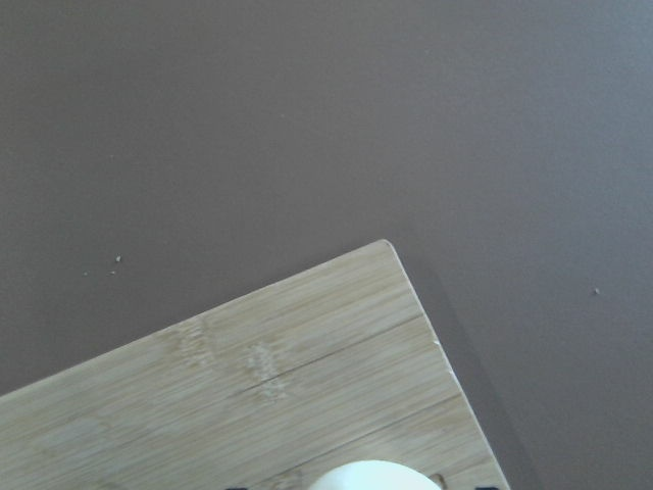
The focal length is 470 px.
Tell me the distance from the camera to the point at (514, 396). No need to be exact.
Approx. 7 inches
From this vantage point, how far off is the point at (646, 437)? No need to be exact.
Approx. 7 inches
Is the point at (415, 316) more distant from the camera than 20 inches?
Nope
